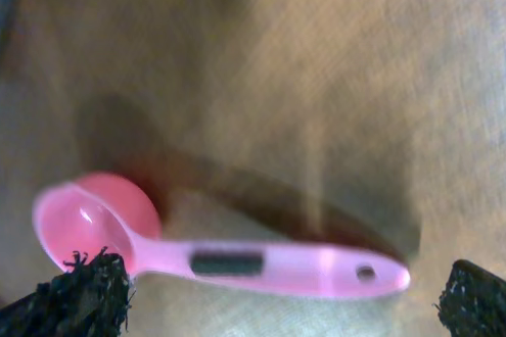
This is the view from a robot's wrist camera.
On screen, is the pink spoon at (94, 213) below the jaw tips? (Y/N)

N.

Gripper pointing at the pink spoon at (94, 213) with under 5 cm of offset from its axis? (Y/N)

N.

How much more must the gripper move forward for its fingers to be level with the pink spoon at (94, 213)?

4.4 cm.

